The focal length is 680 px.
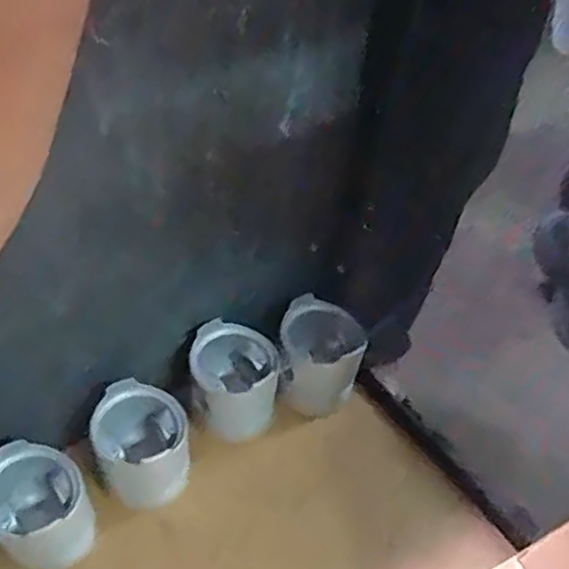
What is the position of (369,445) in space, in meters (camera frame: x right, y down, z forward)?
(0.084, 0.162, 0.673)

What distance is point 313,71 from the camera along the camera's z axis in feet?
1.756

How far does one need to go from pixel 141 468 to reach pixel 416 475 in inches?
10.60

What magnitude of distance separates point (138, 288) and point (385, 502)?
309 mm

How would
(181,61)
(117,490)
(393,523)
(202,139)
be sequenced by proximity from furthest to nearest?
(393,523) > (117,490) > (202,139) > (181,61)

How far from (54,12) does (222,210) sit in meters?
0.332

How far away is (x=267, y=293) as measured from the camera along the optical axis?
2.177 feet

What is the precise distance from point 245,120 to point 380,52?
122mm

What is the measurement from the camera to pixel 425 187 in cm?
69.9

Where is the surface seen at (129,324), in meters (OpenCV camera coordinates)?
(-0.135, 0.035, 0.579)

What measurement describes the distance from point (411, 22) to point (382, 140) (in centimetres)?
10.3

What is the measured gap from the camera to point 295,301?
68.0cm

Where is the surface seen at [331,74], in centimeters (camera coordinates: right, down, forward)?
(3.4, -15.7, 54.7)

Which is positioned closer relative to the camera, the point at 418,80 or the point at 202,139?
the point at 202,139

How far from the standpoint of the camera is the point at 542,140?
3.656 ft

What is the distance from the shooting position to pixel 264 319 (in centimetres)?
67.0

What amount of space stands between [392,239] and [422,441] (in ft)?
0.687

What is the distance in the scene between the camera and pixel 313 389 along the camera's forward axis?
67.7 centimetres

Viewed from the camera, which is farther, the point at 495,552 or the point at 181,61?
the point at 495,552

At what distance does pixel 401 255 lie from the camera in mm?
748

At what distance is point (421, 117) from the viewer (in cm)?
63.6

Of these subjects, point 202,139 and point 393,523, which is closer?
point 202,139

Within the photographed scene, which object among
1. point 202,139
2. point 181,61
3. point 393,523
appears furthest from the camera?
point 393,523
